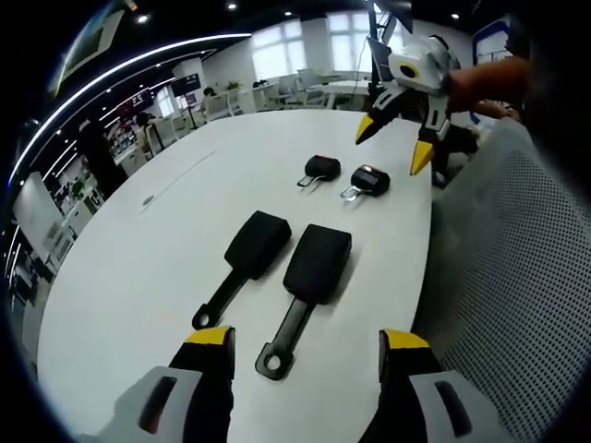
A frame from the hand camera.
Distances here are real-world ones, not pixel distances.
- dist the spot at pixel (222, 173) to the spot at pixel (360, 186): 29.3 centimeters.
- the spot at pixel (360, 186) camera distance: 28.3 centimeters.
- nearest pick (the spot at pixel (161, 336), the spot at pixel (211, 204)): The spot at pixel (161, 336).
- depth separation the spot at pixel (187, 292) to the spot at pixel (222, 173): 18.2 centimeters.
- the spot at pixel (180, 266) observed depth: 23.6 centimeters.
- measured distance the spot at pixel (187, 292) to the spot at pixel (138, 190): 49.3 centimeters.
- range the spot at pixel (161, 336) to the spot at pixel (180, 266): 10.4 centimeters.
